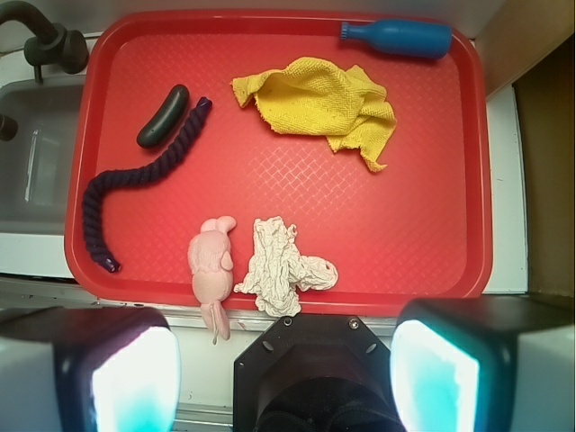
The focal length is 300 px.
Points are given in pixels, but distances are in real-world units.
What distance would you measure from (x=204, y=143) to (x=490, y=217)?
0.951 feet

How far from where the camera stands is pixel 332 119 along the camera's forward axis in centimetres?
28.2

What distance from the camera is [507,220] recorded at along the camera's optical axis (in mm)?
296

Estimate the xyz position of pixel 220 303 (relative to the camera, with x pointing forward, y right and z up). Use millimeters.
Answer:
(248, -45, -70)

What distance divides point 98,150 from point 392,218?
311 mm

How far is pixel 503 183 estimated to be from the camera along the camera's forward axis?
30.0 cm

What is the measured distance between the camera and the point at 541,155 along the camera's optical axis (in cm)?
27.8

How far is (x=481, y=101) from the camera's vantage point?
0.287 metres

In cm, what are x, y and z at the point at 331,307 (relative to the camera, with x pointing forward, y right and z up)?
(27.0, 5.3, -8.0)

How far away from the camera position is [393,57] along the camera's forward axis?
0.997ft

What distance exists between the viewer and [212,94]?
0.306m

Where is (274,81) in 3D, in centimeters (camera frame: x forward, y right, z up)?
(26.8, 0.0, 12.7)

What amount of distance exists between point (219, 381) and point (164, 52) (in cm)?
34.6

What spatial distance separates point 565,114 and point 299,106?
252 mm

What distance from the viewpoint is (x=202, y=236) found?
260 mm

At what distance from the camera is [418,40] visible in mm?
282

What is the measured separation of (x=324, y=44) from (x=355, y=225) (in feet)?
0.635

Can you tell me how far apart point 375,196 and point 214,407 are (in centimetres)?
25.8
